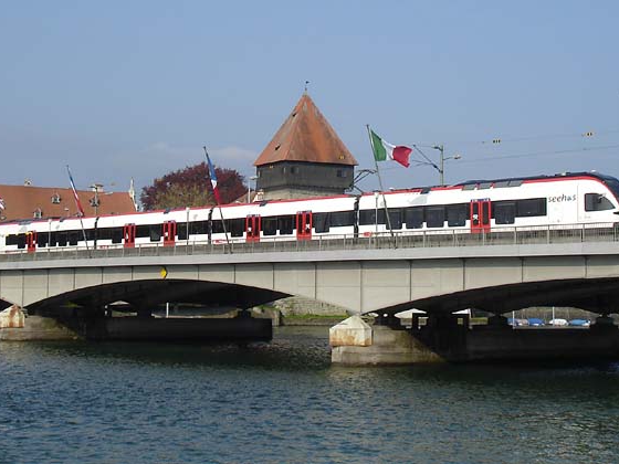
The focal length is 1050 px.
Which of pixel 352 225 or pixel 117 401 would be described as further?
pixel 352 225

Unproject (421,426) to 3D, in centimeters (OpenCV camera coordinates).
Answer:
(423, 736, 3952)

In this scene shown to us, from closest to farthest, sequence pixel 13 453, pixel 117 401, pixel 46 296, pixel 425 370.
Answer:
pixel 13 453 < pixel 117 401 < pixel 425 370 < pixel 46 296

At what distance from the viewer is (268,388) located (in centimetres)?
5058

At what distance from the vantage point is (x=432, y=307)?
60.5 metres

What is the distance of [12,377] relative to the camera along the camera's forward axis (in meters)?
54.8

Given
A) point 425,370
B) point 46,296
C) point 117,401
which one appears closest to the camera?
point 117,401

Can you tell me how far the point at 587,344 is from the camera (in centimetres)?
6920

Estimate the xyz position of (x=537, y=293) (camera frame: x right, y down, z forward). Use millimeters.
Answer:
(12831, 3449, 58818)

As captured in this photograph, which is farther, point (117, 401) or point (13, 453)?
point (117, 401)

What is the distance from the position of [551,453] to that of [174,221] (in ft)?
142

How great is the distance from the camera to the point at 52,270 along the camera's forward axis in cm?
7587

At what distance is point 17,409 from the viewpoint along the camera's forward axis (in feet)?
144

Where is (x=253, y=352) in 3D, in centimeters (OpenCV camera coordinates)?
(-381, 827, 7166)

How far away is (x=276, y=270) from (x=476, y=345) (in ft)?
42.9

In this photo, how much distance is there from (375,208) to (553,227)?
1164 centimetres

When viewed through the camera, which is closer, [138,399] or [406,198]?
[138,399]

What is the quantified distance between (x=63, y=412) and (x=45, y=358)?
2313 cm

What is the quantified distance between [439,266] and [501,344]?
43.9 feet

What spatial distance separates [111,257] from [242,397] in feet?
84.6

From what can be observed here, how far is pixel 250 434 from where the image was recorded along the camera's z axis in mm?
37866

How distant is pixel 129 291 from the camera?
78.1 m

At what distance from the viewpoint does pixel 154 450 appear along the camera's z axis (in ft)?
115
